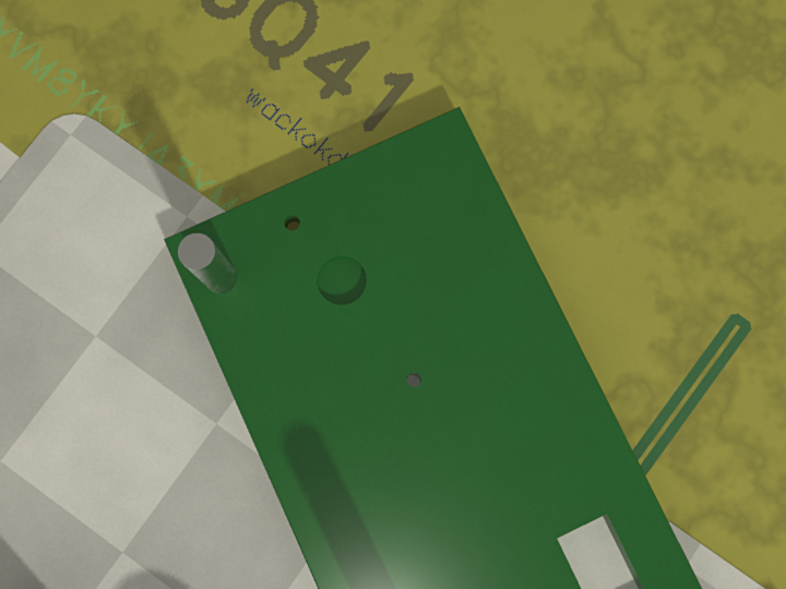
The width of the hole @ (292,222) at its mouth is 0.6 cm.
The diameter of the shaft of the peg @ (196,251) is 1.1 cm.
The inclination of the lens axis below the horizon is 81°.
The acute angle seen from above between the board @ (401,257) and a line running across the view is 65°.
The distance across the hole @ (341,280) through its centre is 1.8 cm.
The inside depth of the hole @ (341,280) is 0.4 cm.
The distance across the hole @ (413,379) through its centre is 0.5 cm.
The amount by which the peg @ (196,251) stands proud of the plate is 4.5 cm.
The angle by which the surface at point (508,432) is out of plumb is 90°.
